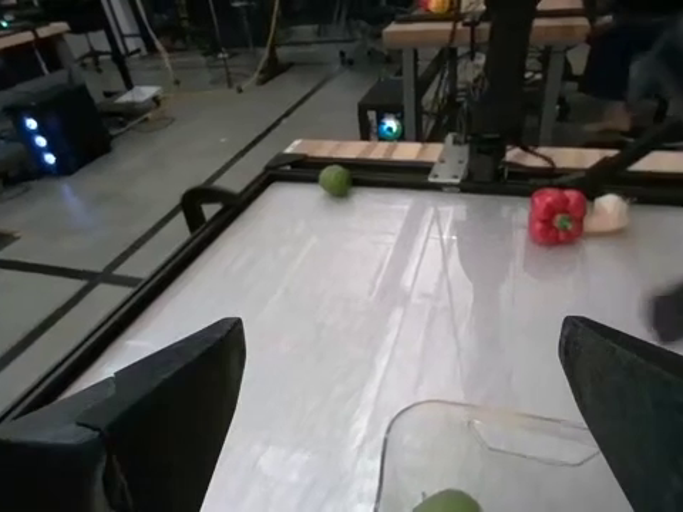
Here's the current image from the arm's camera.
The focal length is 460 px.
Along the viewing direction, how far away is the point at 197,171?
3.15 meters
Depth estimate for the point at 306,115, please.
3.82 meters
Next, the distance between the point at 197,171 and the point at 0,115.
1.45 meters
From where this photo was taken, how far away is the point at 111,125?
4.11 meters
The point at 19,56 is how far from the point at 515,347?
4.20 meters
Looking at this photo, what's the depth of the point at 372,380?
0.43 meters
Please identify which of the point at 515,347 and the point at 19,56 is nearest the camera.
The point at 515,347
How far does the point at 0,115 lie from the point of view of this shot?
3.27 meters
